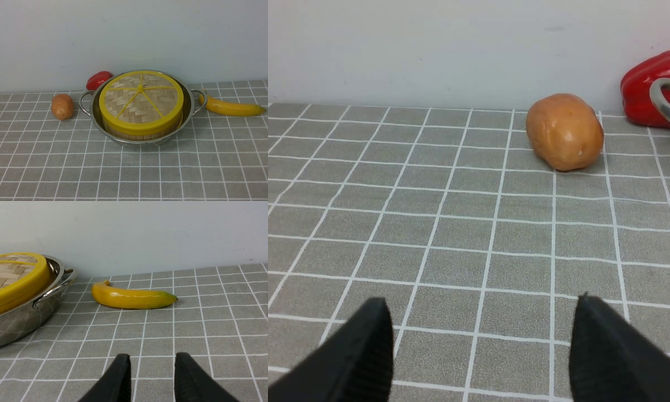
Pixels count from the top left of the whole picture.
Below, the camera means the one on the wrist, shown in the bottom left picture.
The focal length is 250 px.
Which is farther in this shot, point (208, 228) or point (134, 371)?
point (208, 228)

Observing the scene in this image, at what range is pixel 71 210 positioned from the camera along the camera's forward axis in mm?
552

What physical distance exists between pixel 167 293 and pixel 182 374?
375mm

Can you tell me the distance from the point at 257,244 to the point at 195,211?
16.2cm

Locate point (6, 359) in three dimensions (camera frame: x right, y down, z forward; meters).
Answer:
(-0.201, 0.092, 0.408)

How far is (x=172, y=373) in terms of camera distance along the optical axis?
33.1 cm

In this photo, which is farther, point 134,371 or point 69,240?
point 69,240

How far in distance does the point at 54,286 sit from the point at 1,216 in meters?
0.264

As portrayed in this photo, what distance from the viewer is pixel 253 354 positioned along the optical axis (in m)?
0.340

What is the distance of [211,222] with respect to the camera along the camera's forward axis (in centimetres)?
54.0

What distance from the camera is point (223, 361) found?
0.337 metres

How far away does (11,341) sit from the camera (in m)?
0.439

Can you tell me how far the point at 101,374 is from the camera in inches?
13.73

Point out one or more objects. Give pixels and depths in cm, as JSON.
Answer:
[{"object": "pot", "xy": [9, 326], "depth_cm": 40.4}]

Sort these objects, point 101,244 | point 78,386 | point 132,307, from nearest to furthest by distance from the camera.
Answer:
point 78,386, point 132,307, point 101,244

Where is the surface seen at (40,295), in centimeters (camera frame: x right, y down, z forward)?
(-14.8, -1.0, 41.1)

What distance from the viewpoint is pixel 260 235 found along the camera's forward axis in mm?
547

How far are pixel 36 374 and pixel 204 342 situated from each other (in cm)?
24.8
